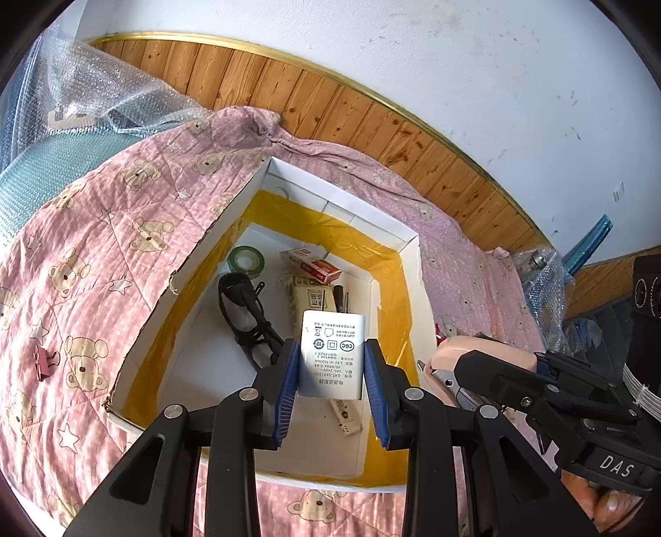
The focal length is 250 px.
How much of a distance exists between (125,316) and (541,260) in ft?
3.504

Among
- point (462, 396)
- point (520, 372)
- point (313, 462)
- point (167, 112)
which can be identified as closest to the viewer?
point (520, 372)

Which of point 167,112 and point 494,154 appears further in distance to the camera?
point 494,154

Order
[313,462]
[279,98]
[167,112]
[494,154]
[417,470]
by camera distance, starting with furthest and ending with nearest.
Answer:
1. [494,154]
2. [279,98]
3. [167,112]
4. [313,462]
5. [417,470]

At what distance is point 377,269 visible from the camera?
38.5cm

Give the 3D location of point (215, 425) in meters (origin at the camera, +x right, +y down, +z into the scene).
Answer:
(-0.034, 0.044, 0.061)

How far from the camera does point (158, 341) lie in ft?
0.503

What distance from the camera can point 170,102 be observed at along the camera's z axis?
1.270 feet

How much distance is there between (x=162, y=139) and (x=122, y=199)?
0.156 metres

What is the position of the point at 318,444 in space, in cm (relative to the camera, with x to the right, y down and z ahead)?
(-1.2, 17.4, 22.6)

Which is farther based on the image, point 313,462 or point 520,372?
point 313,462

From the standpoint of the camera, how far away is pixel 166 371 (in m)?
0.194

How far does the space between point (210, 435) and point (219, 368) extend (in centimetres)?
18.7

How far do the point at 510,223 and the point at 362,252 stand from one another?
0.721 meters

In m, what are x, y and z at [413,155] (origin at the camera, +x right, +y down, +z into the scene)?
(0.223, -0.331, 0.596)

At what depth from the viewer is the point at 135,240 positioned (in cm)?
25.6

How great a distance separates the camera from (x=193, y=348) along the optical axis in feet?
0.749

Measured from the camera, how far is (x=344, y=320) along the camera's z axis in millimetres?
121

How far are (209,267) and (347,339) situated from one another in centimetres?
17.6

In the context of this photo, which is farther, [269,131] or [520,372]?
[269,131]

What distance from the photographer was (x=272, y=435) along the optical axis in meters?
0.066

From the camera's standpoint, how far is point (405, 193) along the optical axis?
64.9 centimetres

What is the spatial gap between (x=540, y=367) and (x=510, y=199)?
80.8 centimetres
